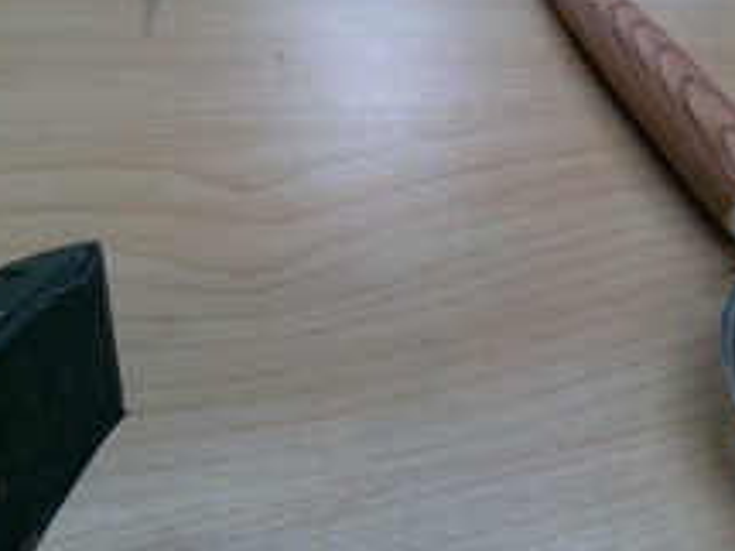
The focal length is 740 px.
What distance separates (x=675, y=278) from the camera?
0.164 meters

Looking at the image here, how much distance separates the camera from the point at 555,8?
0.235 meters

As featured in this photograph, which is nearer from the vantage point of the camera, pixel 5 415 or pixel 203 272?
pixel 5 415

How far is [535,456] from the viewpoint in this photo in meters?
0.133

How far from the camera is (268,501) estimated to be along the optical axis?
0.409 ft

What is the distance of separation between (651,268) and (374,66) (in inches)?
3.67

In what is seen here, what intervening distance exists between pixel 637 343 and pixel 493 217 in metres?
0.043

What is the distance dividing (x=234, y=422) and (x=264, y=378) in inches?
0.41

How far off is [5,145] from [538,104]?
0.134 m

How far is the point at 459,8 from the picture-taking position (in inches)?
9.02

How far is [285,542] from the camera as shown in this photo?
12.0 centimetres

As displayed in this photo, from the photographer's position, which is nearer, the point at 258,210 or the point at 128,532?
the point at 128,532

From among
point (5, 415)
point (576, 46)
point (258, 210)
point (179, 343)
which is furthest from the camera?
point (576, 46)

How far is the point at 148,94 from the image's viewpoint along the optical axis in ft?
0.619

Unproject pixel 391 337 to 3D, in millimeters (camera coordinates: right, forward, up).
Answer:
(5, 147, -12)

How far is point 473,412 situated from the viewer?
13.8cm

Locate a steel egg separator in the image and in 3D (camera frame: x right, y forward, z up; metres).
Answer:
[709, 155], at (0.079, 0.167, 0.028)

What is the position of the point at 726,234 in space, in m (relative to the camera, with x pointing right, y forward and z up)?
(0.087, 0.174, 0.010)
